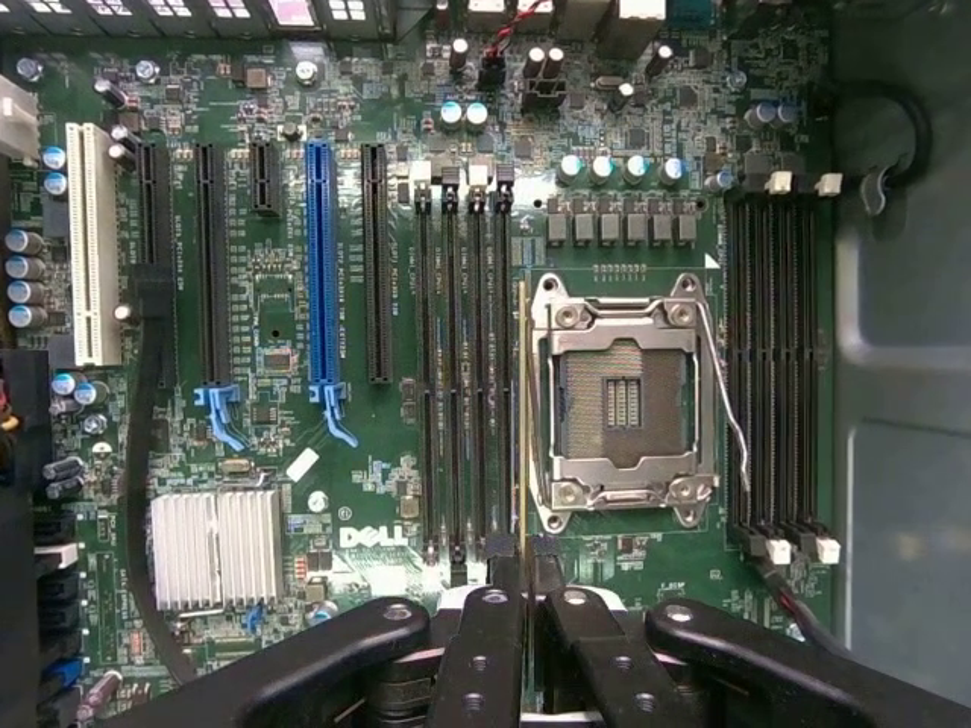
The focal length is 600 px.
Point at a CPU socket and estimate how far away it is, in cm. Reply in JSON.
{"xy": [622, 378], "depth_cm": 23.8}
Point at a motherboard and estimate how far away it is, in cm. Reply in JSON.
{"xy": [493, 264], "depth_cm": 23.4}
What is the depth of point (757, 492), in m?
0.240
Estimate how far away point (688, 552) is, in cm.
24.4
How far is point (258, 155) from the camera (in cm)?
22.0
